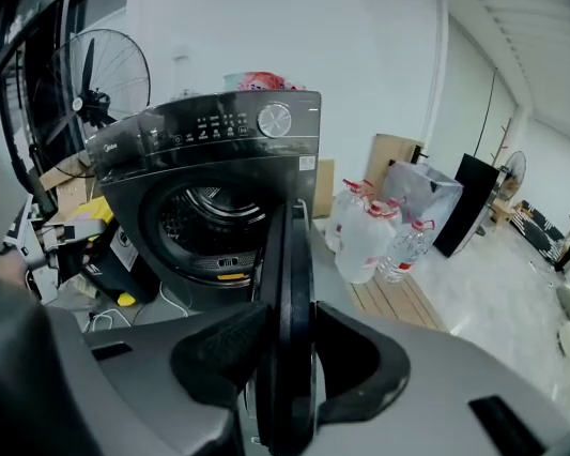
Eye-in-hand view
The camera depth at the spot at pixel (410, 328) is 0.75 meters.
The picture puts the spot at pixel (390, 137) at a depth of 1.05 meters.
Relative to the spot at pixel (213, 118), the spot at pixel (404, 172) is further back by 0.79 meters.
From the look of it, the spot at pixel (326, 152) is 1.09 meters from the camera.
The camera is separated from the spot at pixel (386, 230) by 0.69 meters.
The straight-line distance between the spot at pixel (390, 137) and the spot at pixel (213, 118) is 1.37 meters.
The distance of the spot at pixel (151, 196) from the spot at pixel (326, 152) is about 1.09 meters.
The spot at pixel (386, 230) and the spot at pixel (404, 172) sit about 0.73 meters from each other.
